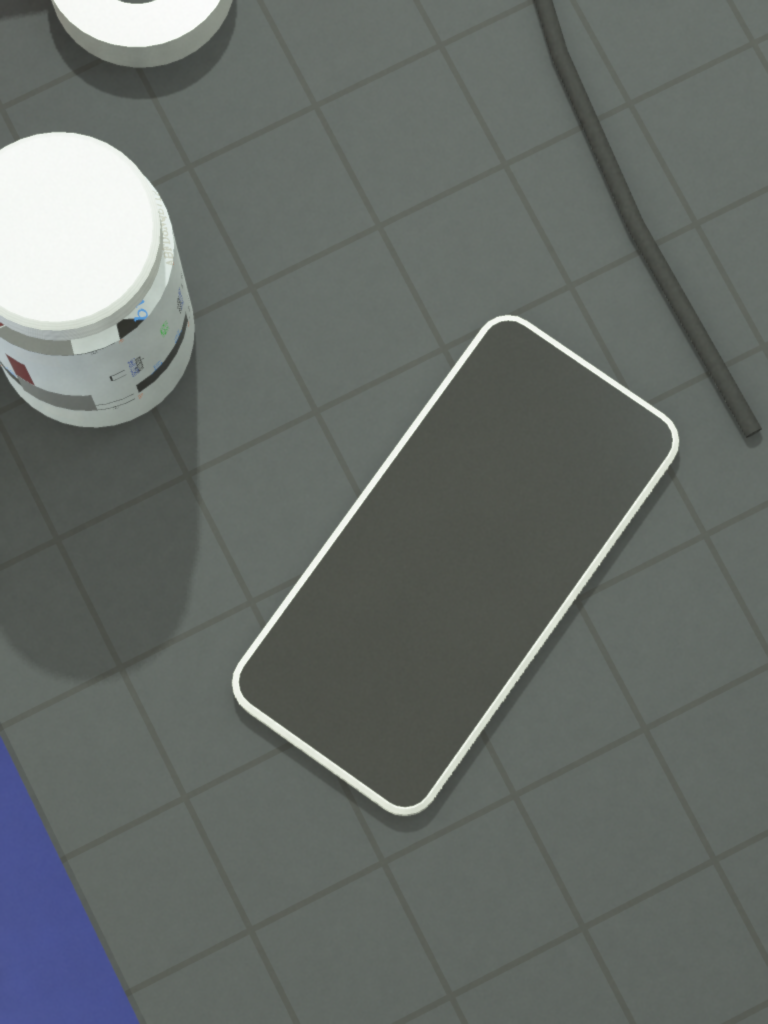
**Question:** the phone at column 455, row 565 further than 130 cm from cam
True or false?
**Answer:** false

**Question:** how about the spot at pixel column 752, row 509, is it farther than 160 cm from the camera
True or false?
**Answer:** false

**Question:** Is distance camera to the jar at column 88, row 283 smaller than 41 cm? True or false?
**Answer:** false

**Question:** How far does the spot at pixel column 684, row 927 lie from the point of view of this shot?
**Answer:** around 89.2 cm

**Question:** Measure the straight-line distance from the jar at column 88, row 283 to the phone at column 455, row 565.
**Answer:** around 16.1 cm

**Question:** Can you measure the spot at pixel column 684, row 927 to the spot at pixel column 43, row 373?
**Answer:** around 25.6 cm

**Question:** Camera-to-spot at pixel column 523, row 606 range?
**Answer:** around 90.3 cm

